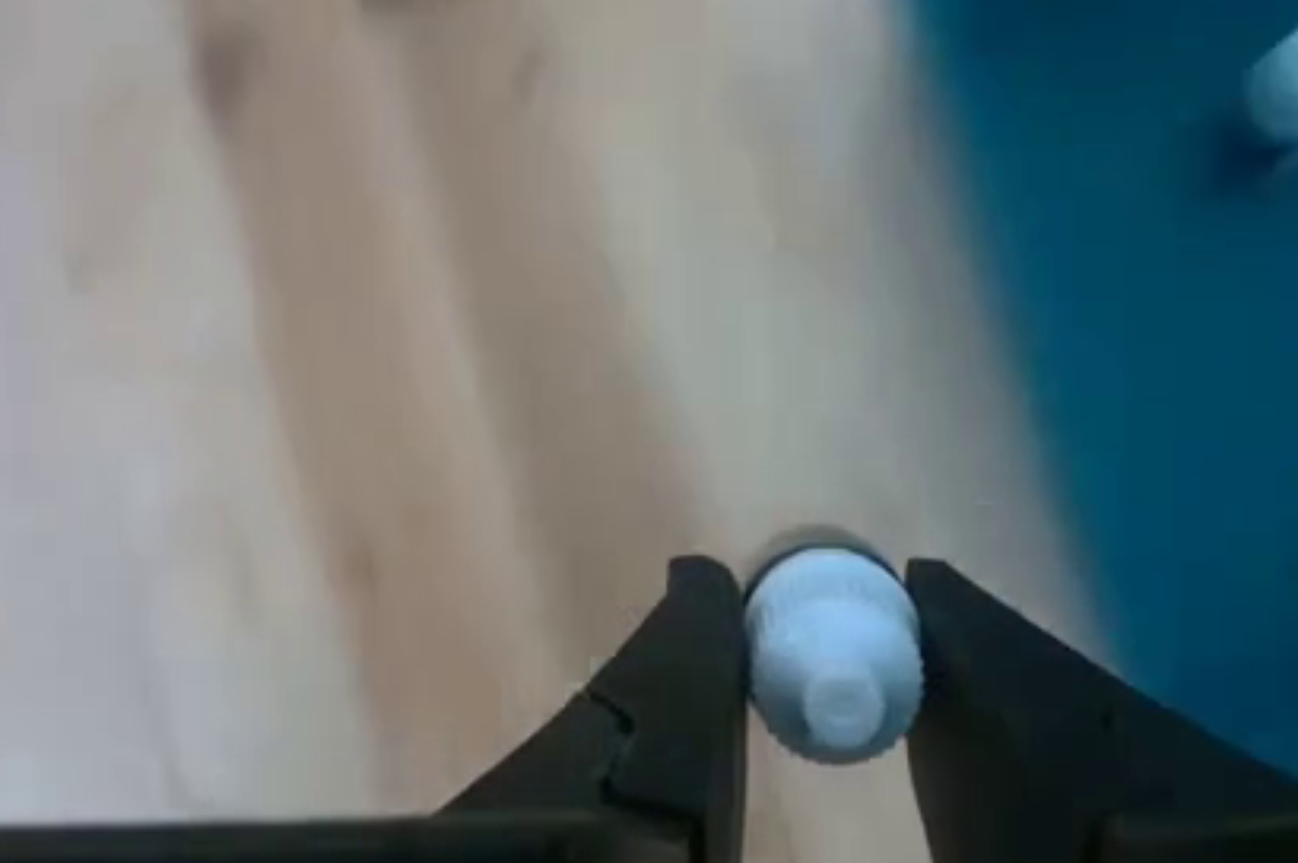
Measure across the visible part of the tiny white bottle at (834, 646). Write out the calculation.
Actual size: about 1.9 cm
Endpoints: (827, 546), (842, 761)
Size in pixels = sqrt((842 - 827)^2 + (761 - 546)^2) = 216 px
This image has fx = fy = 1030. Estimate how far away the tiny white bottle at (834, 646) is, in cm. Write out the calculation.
Distance = focal length * actual size / size in pixels = 1030 * 1.9 / 216 = 9.1 cm
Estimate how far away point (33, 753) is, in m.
0.225
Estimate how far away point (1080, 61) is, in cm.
20.9
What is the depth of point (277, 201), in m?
0.232
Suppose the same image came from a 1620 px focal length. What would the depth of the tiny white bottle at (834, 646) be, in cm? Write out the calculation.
Distance = focal length * actual size / size in pixels = 1620 * 1.9 / 216 = 14.2 cm
